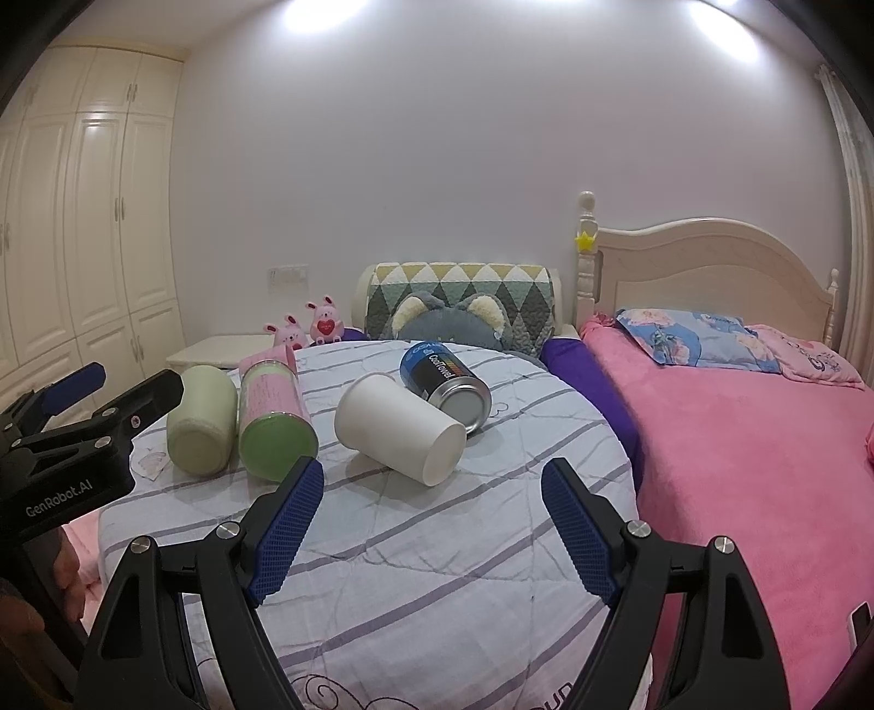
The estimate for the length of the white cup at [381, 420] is 10.4 cm.
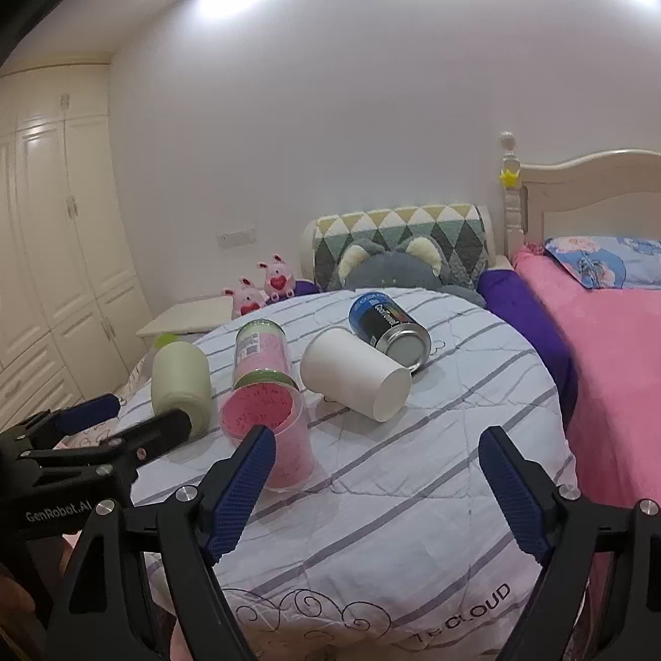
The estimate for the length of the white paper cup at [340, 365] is 10.2 cm.
